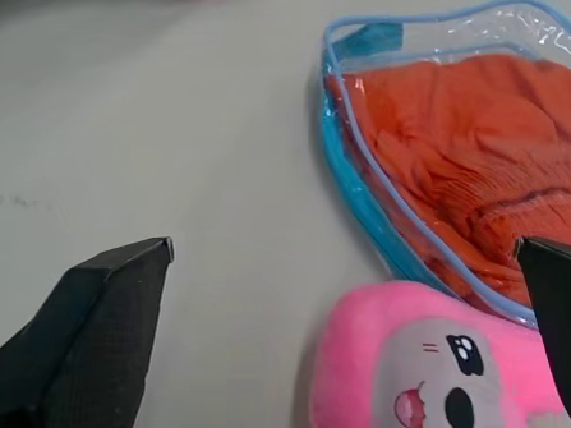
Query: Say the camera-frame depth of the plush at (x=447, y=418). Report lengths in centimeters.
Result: 15.7
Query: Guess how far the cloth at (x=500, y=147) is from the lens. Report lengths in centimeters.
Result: 29.0
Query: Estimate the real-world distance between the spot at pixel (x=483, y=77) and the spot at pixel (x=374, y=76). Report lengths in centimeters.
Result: 7.5
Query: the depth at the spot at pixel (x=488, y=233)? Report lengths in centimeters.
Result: 24.2
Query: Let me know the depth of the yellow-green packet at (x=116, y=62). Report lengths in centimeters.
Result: Not found.
